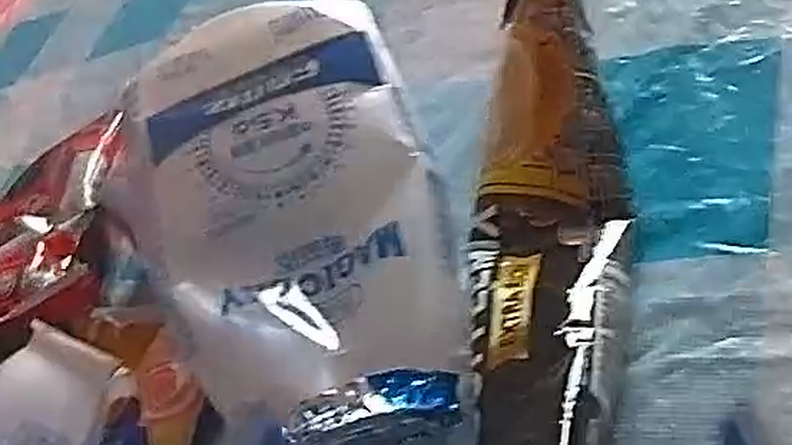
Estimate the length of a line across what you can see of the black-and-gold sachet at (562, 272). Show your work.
True span ≈ 2.3 cm
Opposite edges: (470, 263), (622, 279)
Apparent span = √((622 − 470)² + (279 − 263)²) = 153 px
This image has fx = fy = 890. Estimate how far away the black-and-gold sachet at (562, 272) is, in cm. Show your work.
Depth = focal length × true span ÷ apparent span = 890 × 2.3 ÷ 153 = 13.4 cm
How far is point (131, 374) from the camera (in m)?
0.167
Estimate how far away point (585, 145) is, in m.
0.142
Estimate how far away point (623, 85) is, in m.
0.188
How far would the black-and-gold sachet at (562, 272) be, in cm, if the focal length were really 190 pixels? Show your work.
Depth = focal length × true span ÷ apparent span = 190 × 2.3 ÷ 153 = 2.9 cm
